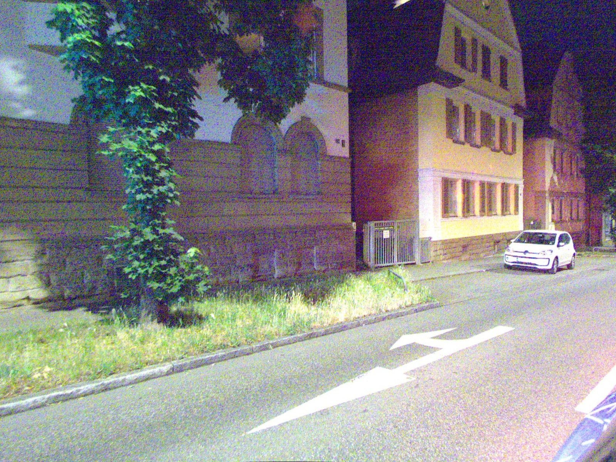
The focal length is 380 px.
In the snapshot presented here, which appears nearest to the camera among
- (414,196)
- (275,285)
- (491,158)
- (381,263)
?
(275,285)

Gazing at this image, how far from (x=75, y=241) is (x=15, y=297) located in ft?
3.99

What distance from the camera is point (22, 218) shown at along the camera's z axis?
606 cm

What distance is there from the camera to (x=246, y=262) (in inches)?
354

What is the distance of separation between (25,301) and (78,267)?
0.91 m

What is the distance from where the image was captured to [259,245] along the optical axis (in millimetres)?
9198

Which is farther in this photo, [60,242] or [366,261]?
[366,261]

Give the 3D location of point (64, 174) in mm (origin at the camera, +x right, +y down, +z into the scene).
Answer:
(-4219, -942, 6414)

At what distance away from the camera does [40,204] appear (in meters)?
6.20

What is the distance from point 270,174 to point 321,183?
68.2 inches

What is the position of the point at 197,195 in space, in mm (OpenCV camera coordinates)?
(-2392, -750, 8134)

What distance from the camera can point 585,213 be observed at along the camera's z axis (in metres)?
29.5

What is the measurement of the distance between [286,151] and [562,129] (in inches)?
914

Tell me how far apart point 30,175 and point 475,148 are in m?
16.4

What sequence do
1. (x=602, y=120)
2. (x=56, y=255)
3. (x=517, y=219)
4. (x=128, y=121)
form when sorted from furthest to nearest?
(x=602, y=120)
(x=517, y=219)
(x=56, y=255)
(x=128, y=121)

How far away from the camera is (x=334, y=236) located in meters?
11.0

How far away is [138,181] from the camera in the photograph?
451 cm

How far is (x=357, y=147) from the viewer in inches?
686

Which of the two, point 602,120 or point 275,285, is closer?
point 275,285

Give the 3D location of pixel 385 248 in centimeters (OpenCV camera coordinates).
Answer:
(259, 54, 1294)

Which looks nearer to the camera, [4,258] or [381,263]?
[4,258]

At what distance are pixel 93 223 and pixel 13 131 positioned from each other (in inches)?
72.5

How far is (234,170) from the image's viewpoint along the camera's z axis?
28.7 feet
